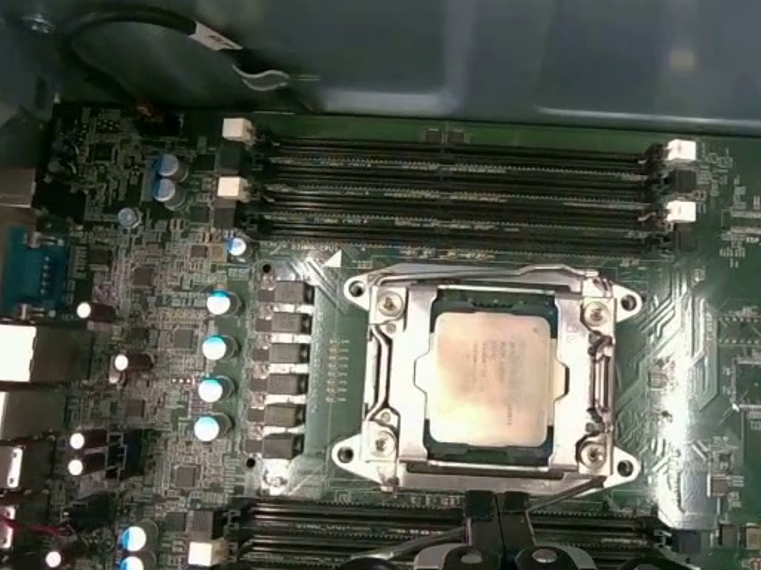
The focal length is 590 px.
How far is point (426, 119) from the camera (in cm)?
21.1
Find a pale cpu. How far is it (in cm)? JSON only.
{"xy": [490, 371], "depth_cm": 19.3}
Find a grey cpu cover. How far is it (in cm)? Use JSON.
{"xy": [588, 362], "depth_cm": 19.6}
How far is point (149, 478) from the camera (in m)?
0.196
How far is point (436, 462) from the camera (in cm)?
19.2
